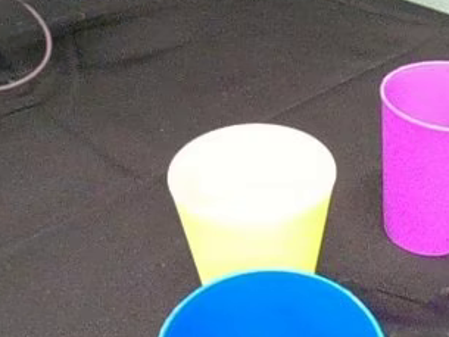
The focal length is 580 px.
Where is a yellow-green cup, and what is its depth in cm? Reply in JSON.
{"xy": [250, 184], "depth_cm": 24.5}
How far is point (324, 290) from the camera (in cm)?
18.3
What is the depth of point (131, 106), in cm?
42.5
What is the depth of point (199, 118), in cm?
40.9
